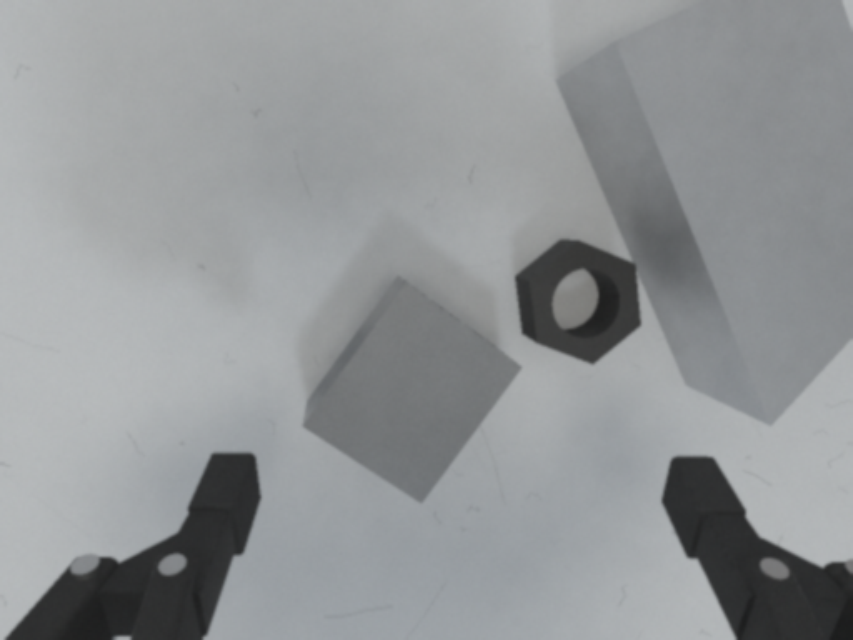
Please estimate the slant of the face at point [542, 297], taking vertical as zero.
90 deg.
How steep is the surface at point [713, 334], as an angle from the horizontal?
90 deg.
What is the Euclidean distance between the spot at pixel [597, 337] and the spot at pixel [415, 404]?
5.8 cm.
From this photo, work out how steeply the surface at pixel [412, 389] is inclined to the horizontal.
0 deg.
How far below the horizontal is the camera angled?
79 deg.
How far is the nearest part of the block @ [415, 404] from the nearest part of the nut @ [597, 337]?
0.8 cm.
